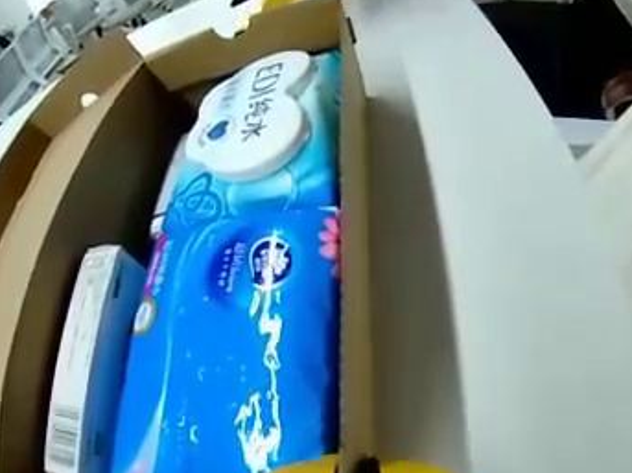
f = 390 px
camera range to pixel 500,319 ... 17.2 centimeters
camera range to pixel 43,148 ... 30.2 centimeters
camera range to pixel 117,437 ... 13.7 centimeters
